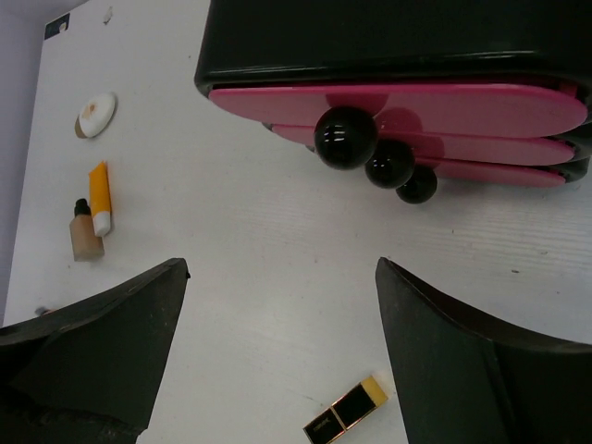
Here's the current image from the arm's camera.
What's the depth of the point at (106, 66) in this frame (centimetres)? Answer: approx. 61 cm
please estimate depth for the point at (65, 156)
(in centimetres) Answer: approx. 67 cm
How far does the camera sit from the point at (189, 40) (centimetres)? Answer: approx. 49 cm
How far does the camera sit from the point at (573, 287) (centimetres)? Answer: approx. 24 cm
